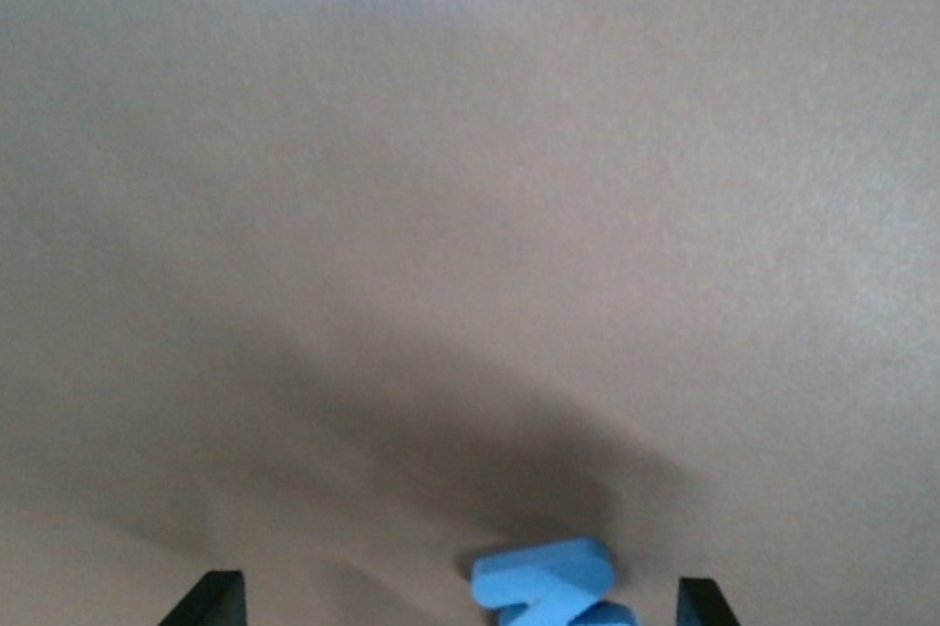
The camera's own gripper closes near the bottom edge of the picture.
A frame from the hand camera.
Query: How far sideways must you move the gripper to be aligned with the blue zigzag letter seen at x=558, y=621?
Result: Right by 2.2 centimetres.
